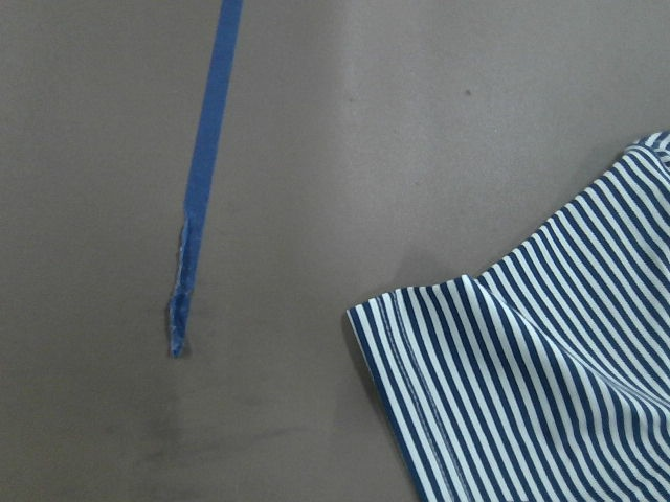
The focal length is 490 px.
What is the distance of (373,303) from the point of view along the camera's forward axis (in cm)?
20.9

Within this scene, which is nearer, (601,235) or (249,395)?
(249,395)

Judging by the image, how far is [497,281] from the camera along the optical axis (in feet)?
0.729

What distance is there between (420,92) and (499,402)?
0.149 metres

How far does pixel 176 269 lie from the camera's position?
20.1 cm

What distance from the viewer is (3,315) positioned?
187 millimetres

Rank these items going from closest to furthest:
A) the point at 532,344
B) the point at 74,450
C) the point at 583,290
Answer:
the point at 74,450
the point at 532,344
the point at 583,290

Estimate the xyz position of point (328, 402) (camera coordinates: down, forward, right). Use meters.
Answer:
(0.061, 0.199, -0.003)

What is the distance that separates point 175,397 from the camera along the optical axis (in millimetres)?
190

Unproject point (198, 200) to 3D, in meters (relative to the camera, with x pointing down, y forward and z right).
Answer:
(-0.023, 0.209, -0.059)

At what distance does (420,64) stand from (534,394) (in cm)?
16.5

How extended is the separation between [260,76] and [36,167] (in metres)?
0.104

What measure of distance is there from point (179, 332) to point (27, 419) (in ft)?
0.203

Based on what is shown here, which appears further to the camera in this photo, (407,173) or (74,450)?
(407,173)

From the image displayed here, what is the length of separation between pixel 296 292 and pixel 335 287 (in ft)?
0.055

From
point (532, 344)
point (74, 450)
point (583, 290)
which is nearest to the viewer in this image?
point (74, 450)

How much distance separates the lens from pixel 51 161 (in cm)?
20.3

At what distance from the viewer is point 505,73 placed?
0.250 metres

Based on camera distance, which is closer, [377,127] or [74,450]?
[74,450]

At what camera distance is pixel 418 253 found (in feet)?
0.722

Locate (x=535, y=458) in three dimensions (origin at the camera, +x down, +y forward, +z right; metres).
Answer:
(0.086, 0.205, 0.084)

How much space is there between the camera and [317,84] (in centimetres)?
23.1
